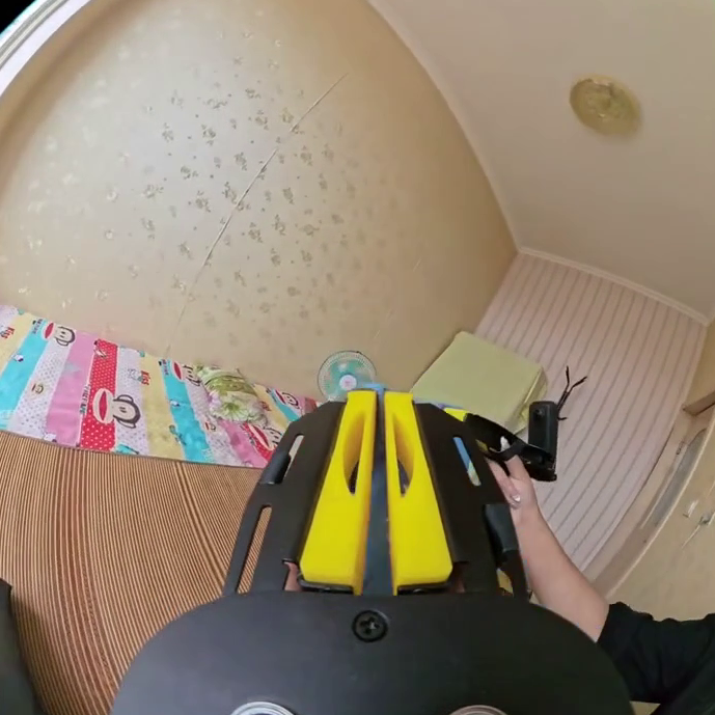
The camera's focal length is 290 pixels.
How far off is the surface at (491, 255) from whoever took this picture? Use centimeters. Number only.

261.8

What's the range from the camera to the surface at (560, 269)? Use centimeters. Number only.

260.4

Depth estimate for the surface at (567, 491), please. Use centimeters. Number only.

196.4

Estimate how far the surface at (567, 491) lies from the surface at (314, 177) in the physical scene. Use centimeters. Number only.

300.2

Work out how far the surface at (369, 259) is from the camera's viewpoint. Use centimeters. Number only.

186.5

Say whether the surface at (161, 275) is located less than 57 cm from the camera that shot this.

No

